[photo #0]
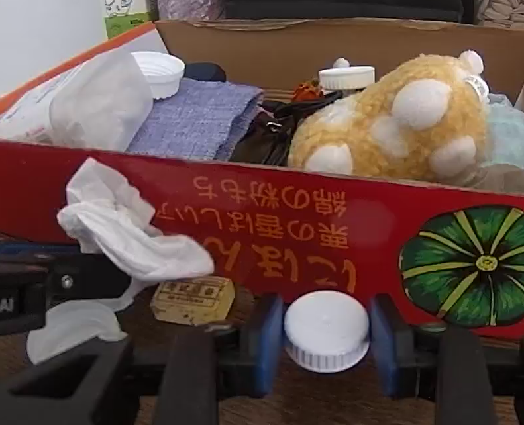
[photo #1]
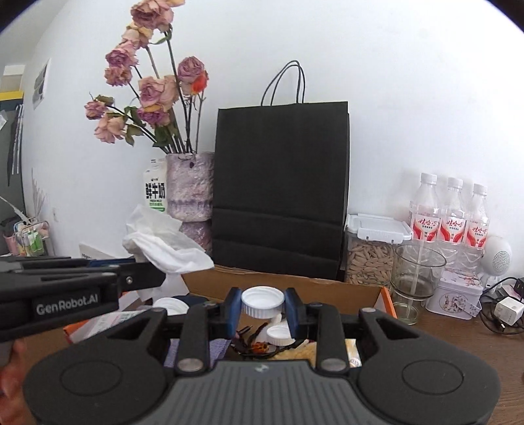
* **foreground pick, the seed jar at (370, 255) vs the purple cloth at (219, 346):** The purple cloth.
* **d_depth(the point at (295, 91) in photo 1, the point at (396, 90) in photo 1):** 83 millimeters.
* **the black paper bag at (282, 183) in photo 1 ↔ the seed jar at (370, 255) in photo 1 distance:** 195 millimeters.
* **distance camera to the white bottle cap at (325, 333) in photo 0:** 124 millimeters.
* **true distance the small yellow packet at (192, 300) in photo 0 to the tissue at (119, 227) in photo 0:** 43 millimeters.
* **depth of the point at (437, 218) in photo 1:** 364 millimeters.
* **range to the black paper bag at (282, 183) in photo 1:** 412 millimeters.
